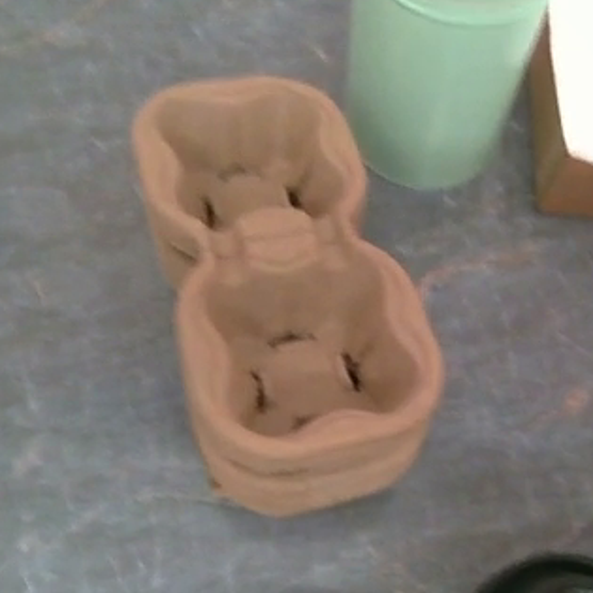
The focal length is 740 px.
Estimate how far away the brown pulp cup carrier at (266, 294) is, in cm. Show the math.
Actual span ≈ 10.0 cm
Edges: (176, 313), (399, 268)
Apparent span = √((399 - 176)² + (313 - 268)²) = 227 px
Distance from the camera = focal length · actual span / apparent span = 740 · 10.0 / 227 = 32.6 cm
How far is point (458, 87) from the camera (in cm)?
39.9
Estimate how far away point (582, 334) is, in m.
0.45
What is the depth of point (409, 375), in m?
0.32
